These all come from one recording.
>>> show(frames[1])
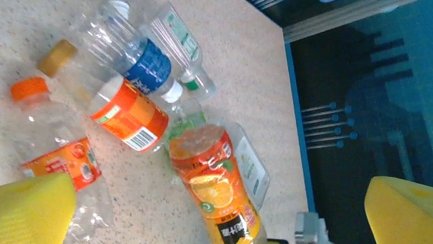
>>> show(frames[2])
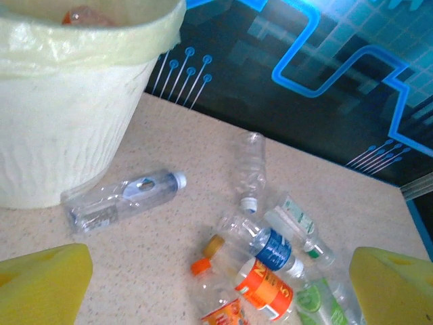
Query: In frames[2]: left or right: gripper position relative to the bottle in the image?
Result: right
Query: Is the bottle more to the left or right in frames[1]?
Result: left
